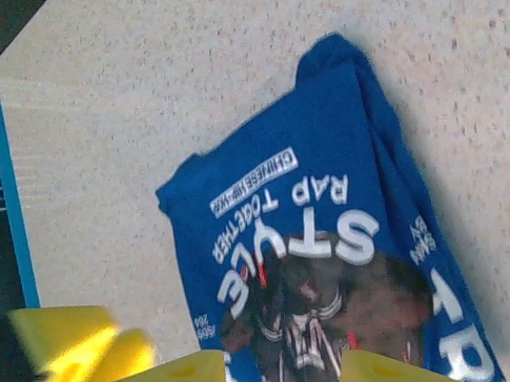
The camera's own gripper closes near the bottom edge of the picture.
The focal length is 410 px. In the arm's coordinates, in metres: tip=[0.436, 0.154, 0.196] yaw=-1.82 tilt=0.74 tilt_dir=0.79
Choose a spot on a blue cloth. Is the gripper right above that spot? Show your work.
Blue cloth: at (320, 163)
Spot straight below the gripper: (479, 247)
Gap right in the picture ≈ -0.083 m
Gap up in the picture ≈ 0.050 m
Picture right, in the arm's axes = (cos(yaw), sin(yaw)) = (cos(-1.82), sin(-1.82)) = (-0.247, -0.969)
Picture up, in the arm's axes = (-sin(yaw), cos(yaw)) = (0.969, -0.247)
Move = gap right · picture right + gap up · picture up = -0.083 · (-0.247, -0.969) + 0.050 · (0.969, -0.247) = (0.069, 0.068) m
Goal = tip + move = (0.436, 0.154) + (0.069, 0.068) = (0.505, 0.222) m
Distance to move = √(0.069² + 0.068²) = 0.097 m
Lined up (within 0.02 m)? 0.097 ≥ 0.02, so no
